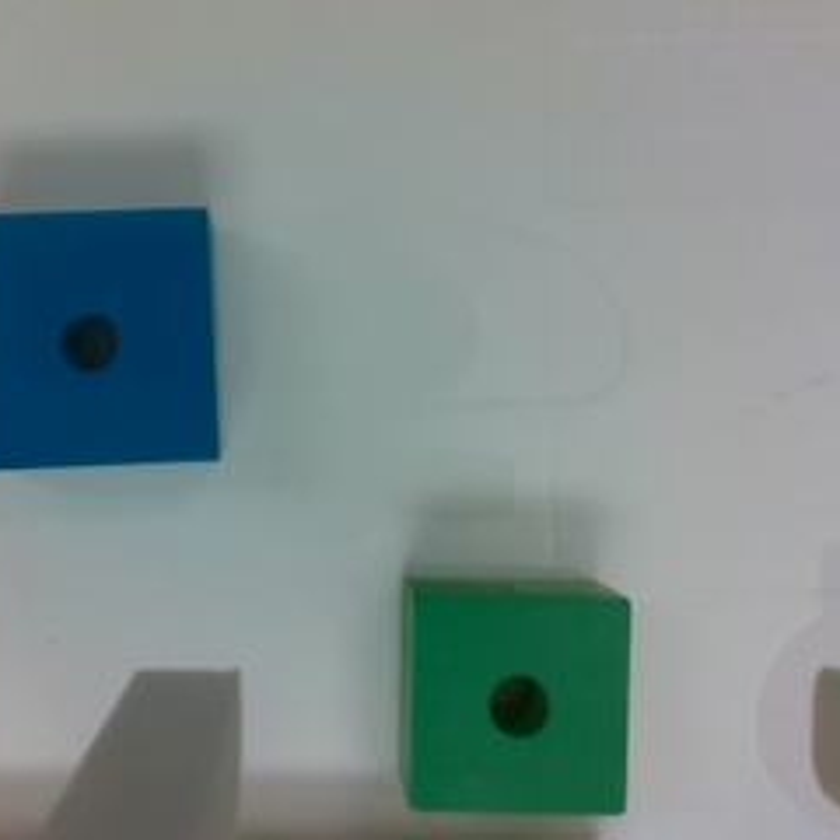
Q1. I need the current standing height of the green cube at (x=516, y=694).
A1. 3.1 centimetres.

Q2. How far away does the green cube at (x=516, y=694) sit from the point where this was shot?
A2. 31.5 centimetres.

